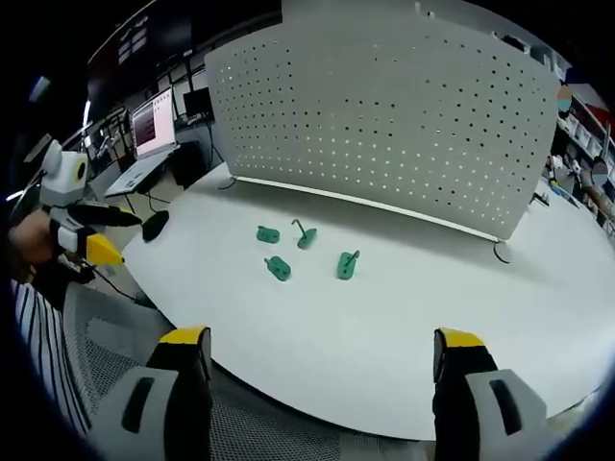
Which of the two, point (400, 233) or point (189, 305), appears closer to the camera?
point (189, 305)

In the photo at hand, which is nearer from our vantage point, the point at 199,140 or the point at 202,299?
the point at 202,299

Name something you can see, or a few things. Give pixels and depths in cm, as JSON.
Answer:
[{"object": "perforated panel", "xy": [385, 106], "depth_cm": 25.9}]

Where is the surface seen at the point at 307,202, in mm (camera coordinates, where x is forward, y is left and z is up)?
(425, 25, 71)

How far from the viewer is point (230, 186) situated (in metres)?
0.506

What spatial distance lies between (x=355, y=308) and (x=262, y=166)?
0.381m

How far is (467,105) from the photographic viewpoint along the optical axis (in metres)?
0.194

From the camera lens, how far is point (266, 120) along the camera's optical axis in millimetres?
363

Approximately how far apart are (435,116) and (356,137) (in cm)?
14.2

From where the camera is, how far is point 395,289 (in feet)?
0.872

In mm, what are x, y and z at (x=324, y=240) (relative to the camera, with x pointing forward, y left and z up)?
(342, -8, -8)

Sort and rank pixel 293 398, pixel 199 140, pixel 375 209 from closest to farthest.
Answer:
1. pixel 293 398
2. pixel 375 209
3. pixel 199 140

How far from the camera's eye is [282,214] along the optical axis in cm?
39.9

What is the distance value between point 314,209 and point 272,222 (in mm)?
87

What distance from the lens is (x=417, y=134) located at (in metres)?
0.269

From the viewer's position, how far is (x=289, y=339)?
22.5 centimetres

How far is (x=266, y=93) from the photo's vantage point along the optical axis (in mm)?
318

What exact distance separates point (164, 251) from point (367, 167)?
449 mm
